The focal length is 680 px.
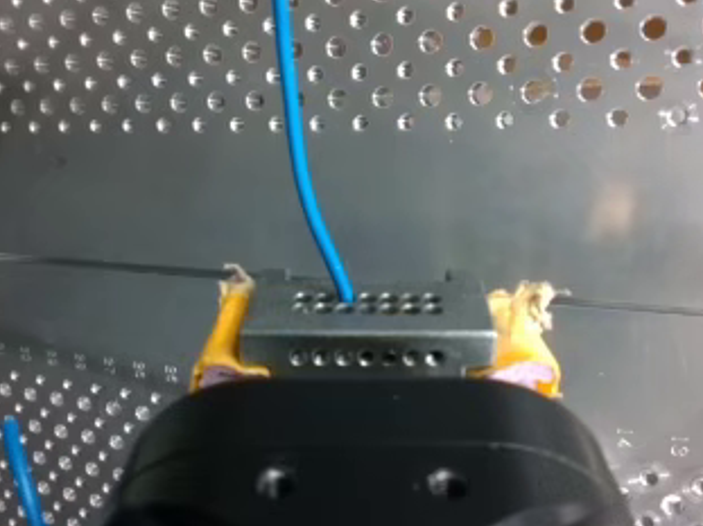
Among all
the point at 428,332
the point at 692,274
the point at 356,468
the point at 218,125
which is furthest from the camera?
the point at 218,125

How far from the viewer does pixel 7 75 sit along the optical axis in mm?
351

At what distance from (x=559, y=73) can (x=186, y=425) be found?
213 millimetres

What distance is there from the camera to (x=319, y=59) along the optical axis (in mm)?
284

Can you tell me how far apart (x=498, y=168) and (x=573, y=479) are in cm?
20.4

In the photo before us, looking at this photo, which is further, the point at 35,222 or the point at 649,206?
the point at 35,222

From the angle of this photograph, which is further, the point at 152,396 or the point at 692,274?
the point at 152,396

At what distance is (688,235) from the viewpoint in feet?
0.801

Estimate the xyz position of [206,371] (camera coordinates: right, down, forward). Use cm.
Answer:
(-2.5, 1.9, 11.6)

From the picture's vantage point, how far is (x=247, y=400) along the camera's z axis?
84mm

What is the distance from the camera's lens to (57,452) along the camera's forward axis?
39.7 centimetres

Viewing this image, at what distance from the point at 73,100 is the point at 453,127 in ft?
0.631

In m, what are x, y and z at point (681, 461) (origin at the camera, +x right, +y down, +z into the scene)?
(0.129, 0.077, 0.262)

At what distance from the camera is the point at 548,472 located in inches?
2.87

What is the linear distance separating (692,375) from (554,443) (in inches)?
8.10

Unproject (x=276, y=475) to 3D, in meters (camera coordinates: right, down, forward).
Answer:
(-0.008, 0.023, 0.074)

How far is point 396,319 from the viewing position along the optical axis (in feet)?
0.375

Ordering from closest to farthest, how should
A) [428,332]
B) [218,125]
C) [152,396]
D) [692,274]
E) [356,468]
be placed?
[356,468] < [428,332] < [692,274] < [218,125] < [152,396]

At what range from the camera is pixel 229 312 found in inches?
4.91

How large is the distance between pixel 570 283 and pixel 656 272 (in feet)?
0.102

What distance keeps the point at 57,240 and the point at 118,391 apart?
0.087m

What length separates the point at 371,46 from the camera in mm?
274
